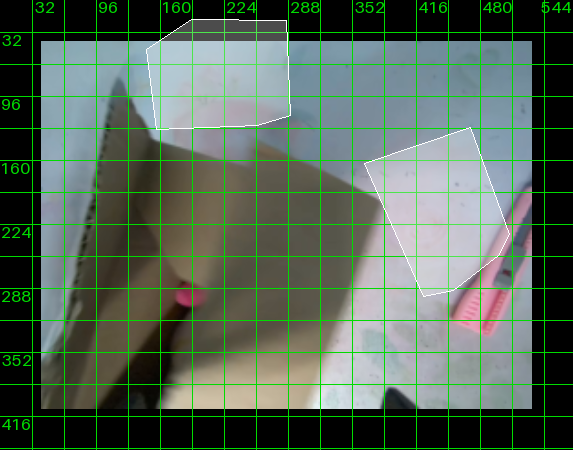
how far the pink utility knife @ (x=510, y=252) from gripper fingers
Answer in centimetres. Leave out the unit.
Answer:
28.2
